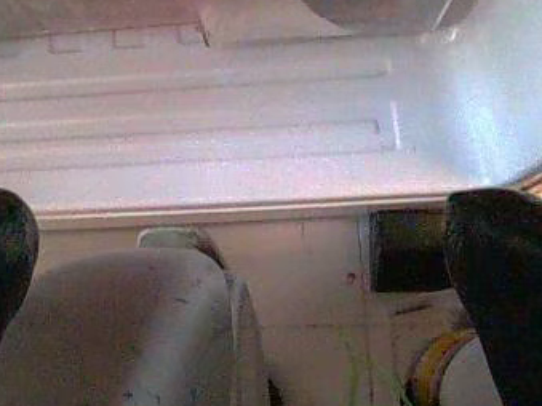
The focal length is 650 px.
Q1. closest to cam between point (330,200) and point (464,250)? Use a full sentence.
A1. Between point (330,200) and point (464,250), the one more in the foreground is point (464,250).

Q2. please estimate depth for point (390,250)
Give it in millimeters. No need to be exact. Tell me briefly.
A2. The camera depth at point (390,250) is 541 millimetres.

Q3. need distance point (464,250) to point (390,250)
Give it in millimeters. No need to be exact. Tell me briefly.
A3. From point (464,250) to point (390,250) it is 445 millimetres.

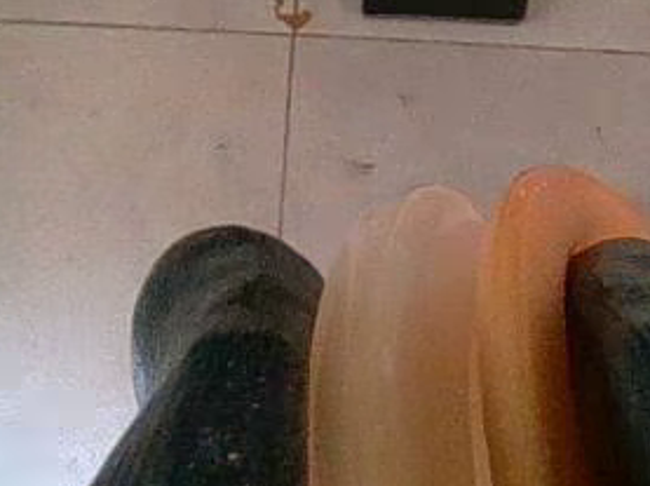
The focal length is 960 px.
Q4. please estimate depth for point (367,5)
Give it in millimeters. No need to be exact. Tell me briefly.
A4. The camera depth at point (367,5) is 681 millimetres.

Q5. need distance point (367,5) to point (515,29)
Give it in millimeters. No need to be exact. Tell me briefly.
A5. From point (367,5) to point (515,29) it is 107 millimetres.

